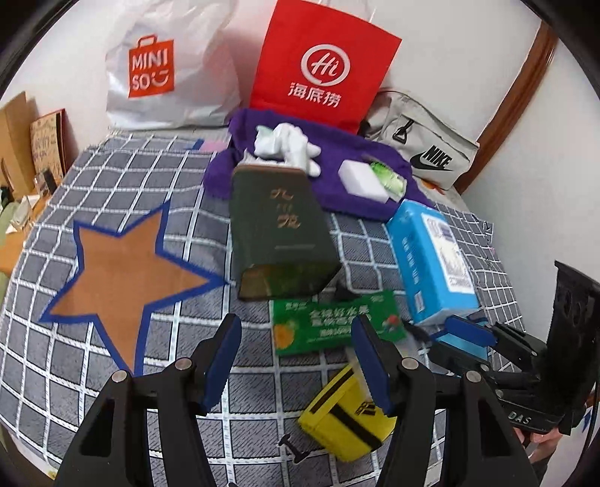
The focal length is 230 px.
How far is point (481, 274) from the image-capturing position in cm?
34.7

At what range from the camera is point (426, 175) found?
47.5 centimetres

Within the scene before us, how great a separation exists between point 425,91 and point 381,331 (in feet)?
2.015

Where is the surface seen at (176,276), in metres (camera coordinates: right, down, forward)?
(-0.109, 0.015, 0.189)

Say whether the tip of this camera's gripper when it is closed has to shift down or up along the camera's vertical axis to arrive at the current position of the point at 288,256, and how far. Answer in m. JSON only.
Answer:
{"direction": "up", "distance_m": 0.037}

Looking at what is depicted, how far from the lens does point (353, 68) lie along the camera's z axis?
0.965ft

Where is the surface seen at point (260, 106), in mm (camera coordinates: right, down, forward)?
(-69, -291, 362)

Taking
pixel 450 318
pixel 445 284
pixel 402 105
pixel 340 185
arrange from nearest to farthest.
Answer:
pixel 450 318 → pixel 445 284 → pixel 340 185 → pixel 402 105

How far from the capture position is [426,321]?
228 millimetres

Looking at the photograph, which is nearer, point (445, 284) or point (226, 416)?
point (226, 416)

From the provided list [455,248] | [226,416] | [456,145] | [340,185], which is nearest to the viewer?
[226,416]

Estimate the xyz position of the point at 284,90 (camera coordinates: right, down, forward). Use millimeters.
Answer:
(-22, -308, 336)

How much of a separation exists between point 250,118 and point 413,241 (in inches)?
12.94

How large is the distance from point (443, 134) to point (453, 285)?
41.0cm

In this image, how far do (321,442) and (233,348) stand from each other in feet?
0.393

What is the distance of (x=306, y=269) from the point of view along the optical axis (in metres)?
0.174

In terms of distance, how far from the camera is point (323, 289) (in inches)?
8.56

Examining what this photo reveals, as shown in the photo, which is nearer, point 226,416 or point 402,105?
point 226,416

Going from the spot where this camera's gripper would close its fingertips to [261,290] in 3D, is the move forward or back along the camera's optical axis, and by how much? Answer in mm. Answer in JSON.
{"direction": "forward", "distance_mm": 58}

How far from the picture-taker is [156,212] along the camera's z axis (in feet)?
0.717

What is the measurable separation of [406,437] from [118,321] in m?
0.212

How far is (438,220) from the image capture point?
27.7 cm

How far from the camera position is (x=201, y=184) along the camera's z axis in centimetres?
25.3

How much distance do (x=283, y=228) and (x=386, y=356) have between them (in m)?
0.124

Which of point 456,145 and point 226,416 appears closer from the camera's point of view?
point 226,416

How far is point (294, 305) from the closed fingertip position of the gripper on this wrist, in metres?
0.080

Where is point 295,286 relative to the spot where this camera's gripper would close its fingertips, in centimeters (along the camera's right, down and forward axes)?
(-0.1, -1.2, 6.6)
